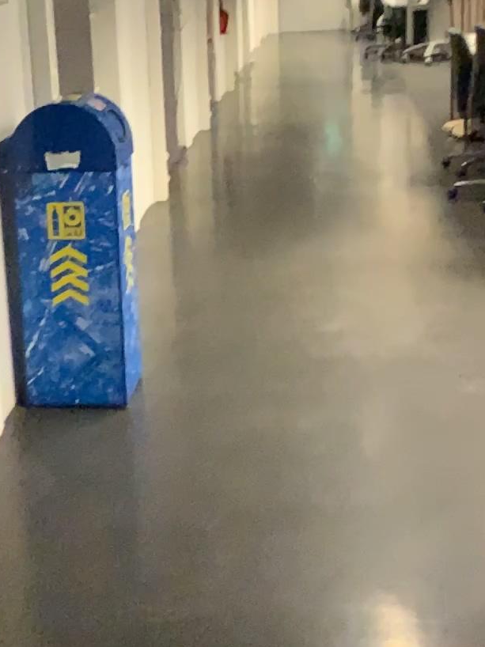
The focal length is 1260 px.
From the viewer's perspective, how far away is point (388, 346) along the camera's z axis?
195 inches

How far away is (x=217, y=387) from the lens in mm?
4559

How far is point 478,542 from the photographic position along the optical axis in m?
3.39

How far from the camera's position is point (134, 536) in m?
3.48

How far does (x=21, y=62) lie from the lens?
458 cm

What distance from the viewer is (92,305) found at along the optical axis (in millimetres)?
4372

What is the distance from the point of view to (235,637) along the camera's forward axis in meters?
2.97

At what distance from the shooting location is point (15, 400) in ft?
14.7

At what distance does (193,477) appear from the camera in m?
3.84
